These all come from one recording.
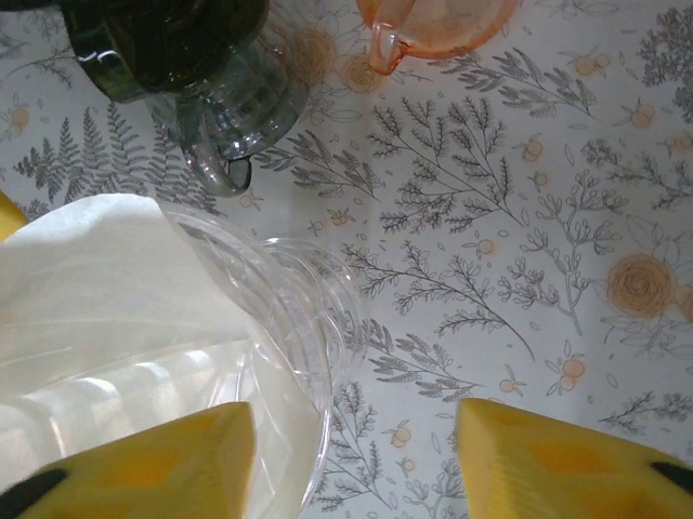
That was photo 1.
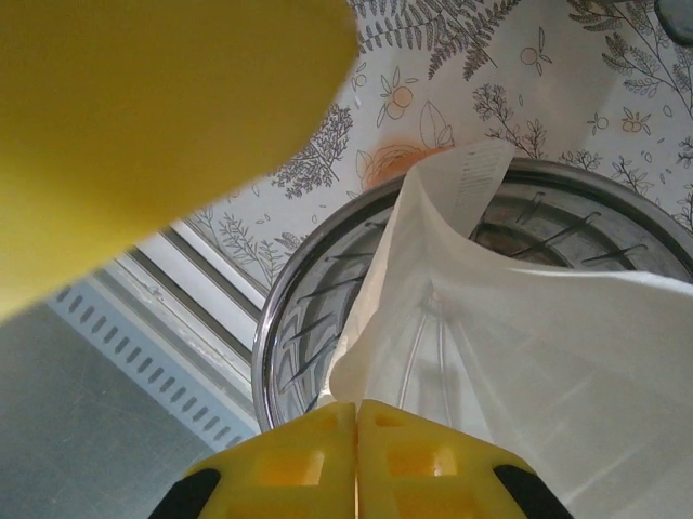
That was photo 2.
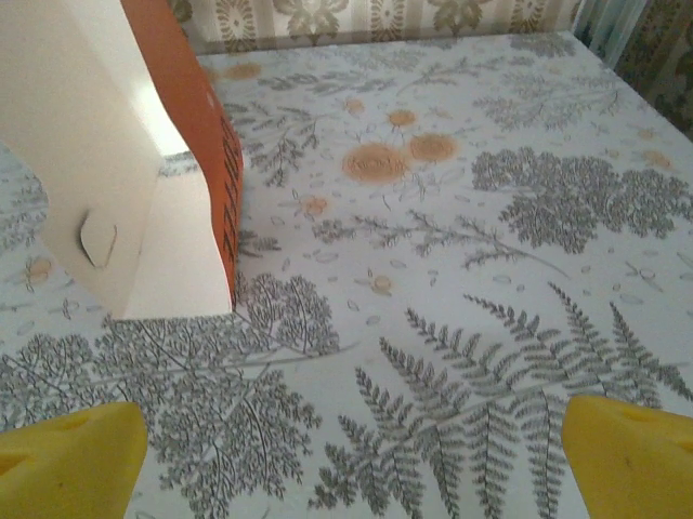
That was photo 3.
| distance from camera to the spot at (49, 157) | 17.0 cm |
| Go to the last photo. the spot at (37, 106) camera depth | 16.9 cm |
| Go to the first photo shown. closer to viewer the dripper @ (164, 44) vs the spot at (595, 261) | the dripper @ (164, 44) |
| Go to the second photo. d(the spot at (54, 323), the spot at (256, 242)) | 17.7 cm |
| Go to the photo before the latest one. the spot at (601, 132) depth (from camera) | 22.1 cm |
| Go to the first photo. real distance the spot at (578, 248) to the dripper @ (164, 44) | 25.4 cm |
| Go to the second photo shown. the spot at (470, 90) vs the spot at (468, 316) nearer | the spot at (468, 316) |
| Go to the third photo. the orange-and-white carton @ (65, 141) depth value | 18.2 cm |
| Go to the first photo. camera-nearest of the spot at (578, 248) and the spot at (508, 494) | the spot at (508, 494) |
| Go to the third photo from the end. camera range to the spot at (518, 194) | 26.8 cm |
